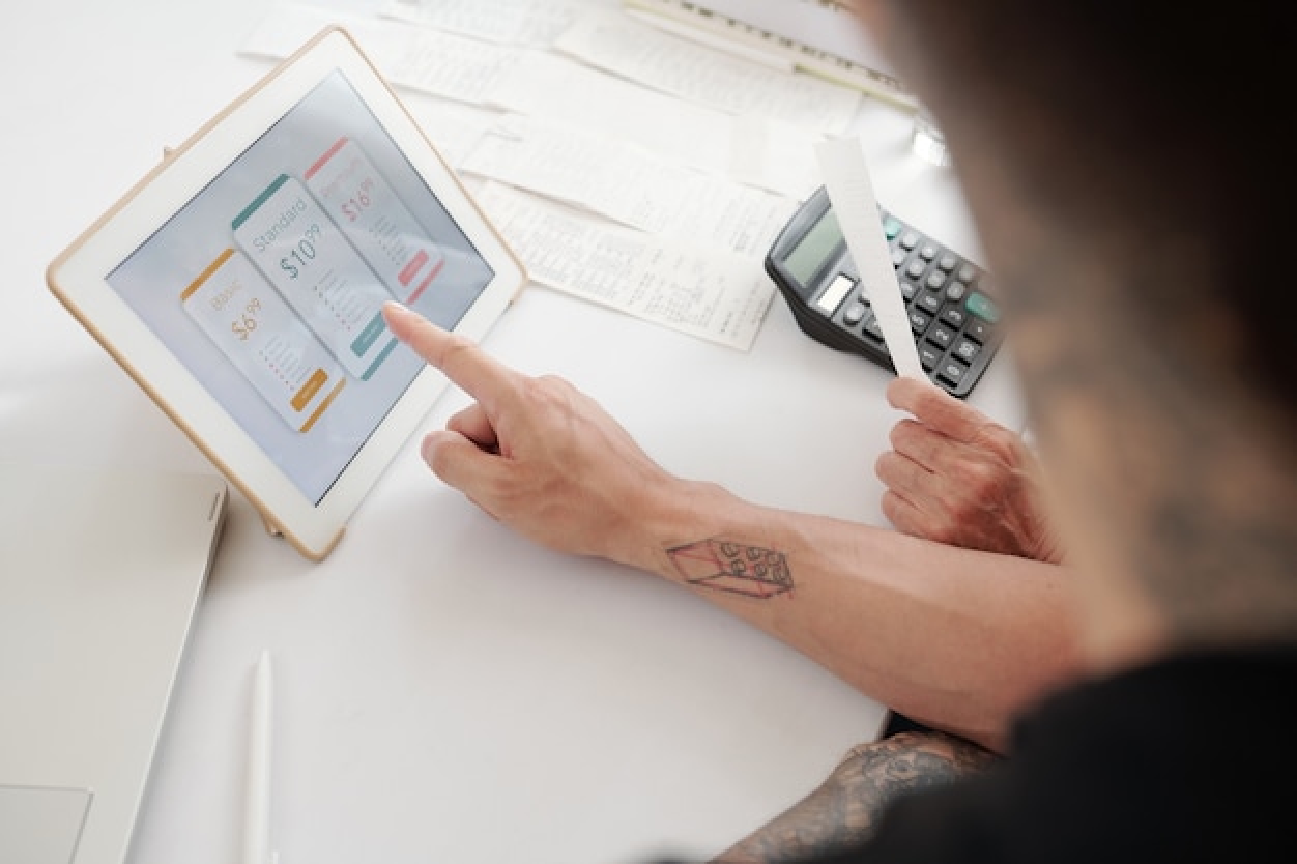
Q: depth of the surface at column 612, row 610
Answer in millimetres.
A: 678 millimetres
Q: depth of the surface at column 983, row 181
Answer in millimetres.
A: 387 millimetres
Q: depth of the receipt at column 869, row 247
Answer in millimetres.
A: 759 millimetres
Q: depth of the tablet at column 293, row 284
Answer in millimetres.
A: 683 millimetres
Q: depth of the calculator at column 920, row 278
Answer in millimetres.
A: 782 millimetres
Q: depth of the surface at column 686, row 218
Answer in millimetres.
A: 849 millimetres
